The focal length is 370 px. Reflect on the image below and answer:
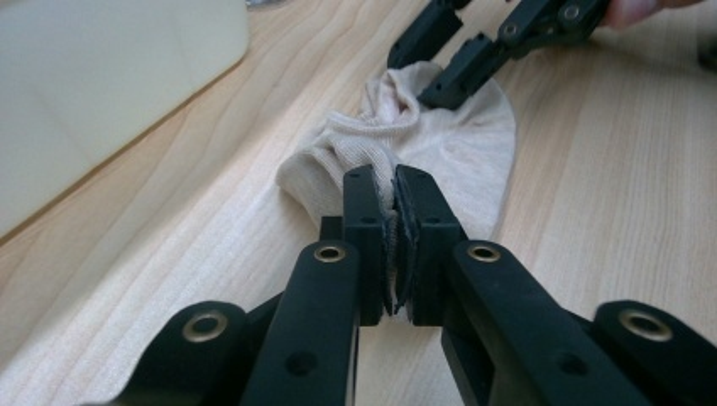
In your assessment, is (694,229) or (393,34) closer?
(694,229)

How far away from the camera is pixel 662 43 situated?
254mm

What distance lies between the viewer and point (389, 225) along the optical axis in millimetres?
92

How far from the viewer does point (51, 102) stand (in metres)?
0.12

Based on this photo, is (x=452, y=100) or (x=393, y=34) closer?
(x=452, y=100)

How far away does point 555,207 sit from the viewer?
0.558 feet

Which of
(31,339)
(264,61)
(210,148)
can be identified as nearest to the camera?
(31,339)

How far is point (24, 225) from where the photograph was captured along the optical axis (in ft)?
0.46

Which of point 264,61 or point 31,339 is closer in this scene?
point 31,339

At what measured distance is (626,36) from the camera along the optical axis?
25.4cm

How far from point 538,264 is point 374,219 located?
0.10 meters

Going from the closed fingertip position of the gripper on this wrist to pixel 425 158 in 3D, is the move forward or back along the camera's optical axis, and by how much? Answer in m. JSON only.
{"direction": "forward", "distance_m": 0.050}

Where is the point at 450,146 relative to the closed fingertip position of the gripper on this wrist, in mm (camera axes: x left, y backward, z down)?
(-33, -58, -28)

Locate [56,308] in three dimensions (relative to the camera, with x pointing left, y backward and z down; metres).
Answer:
(0.105, -0.127, 0.037)

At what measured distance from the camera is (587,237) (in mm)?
163

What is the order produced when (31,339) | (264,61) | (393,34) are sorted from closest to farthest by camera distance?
(31,339) < (264,61) < (393,34)

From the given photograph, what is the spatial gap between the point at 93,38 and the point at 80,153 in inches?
1.79

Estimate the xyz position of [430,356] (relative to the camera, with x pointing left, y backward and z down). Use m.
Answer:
(-0.025, -0.130, 0.054)

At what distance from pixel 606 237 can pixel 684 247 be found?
0.04m

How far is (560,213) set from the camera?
6.63 inches

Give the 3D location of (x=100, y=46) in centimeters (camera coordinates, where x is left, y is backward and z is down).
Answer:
(9.0, -12.7, -5.5)

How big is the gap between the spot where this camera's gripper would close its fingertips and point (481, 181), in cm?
6.5

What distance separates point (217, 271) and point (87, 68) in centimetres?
8.5

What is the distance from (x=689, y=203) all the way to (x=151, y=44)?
0.836ft

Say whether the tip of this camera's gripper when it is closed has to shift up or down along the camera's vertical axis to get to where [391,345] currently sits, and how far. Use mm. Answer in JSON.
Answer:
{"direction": "down", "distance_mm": 49}

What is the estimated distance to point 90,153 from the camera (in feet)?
0.48

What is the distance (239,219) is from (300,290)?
9.7 cm
